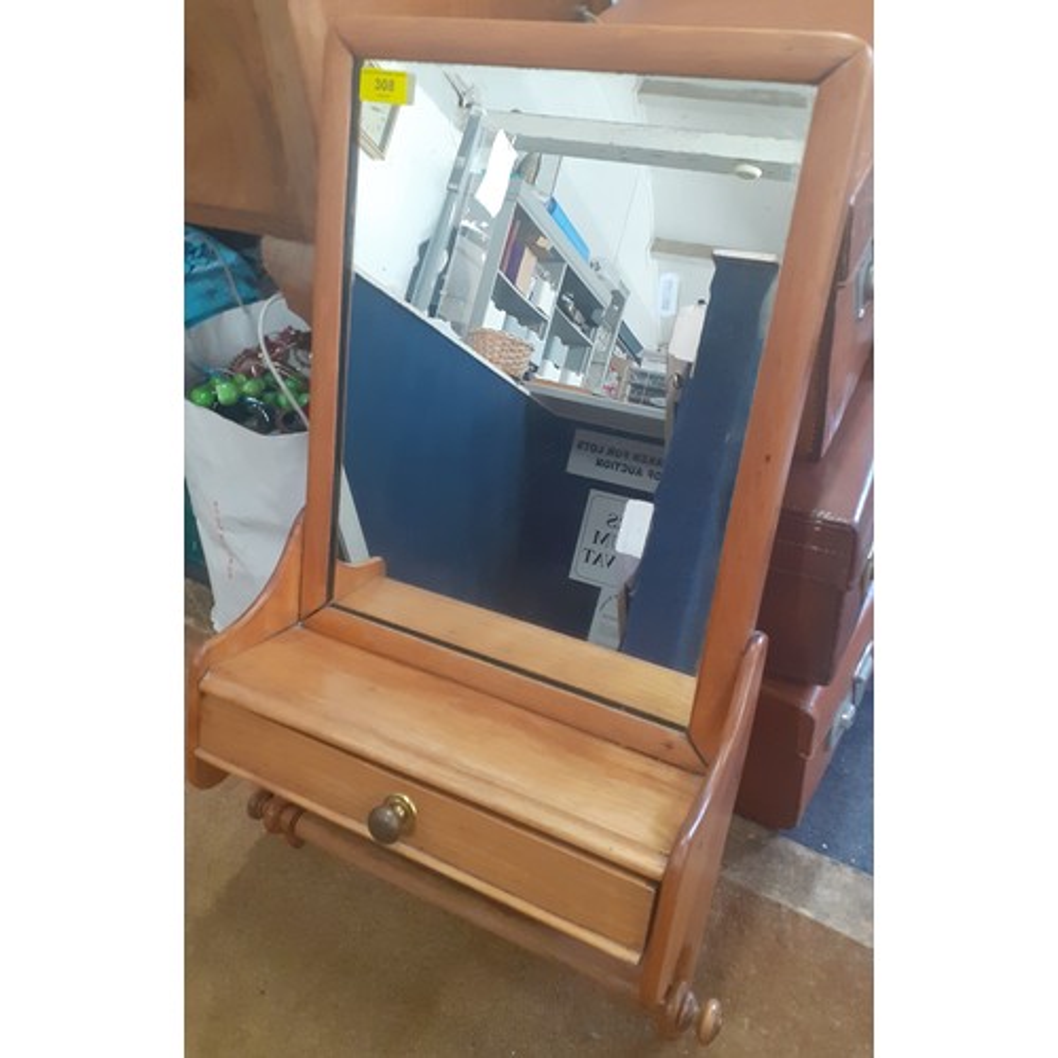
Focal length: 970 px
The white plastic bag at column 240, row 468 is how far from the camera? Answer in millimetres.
895 millimetres
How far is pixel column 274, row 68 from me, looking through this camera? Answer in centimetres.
70.0 centimetres
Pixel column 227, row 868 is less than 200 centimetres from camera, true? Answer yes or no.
yes
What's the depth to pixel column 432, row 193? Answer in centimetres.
72.2 centimetres
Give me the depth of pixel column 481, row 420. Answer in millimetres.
784 millimetres
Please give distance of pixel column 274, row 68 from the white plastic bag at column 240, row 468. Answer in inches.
13.7 inches
